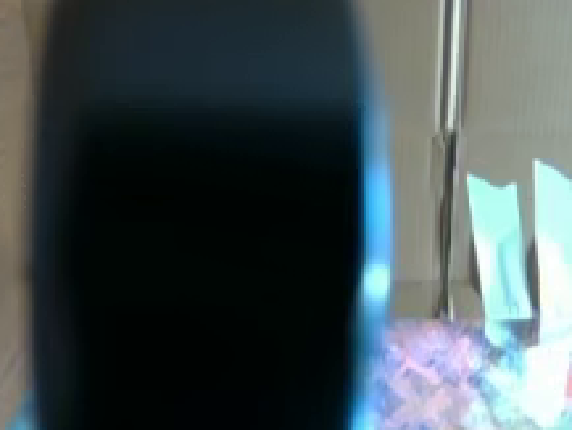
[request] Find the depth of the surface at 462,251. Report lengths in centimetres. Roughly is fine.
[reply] 99 centimetres.
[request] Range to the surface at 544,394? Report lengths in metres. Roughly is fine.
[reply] Roughly 1.06 metres.
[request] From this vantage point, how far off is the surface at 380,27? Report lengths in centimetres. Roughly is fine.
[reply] The surface at 380,27 sits about 90 centimetres away.
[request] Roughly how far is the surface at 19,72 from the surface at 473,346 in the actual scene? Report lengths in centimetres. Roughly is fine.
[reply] 60 centimetres or so.
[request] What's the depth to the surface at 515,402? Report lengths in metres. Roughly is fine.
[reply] It's 1.06 metres away.
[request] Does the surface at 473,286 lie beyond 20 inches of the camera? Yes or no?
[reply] yes
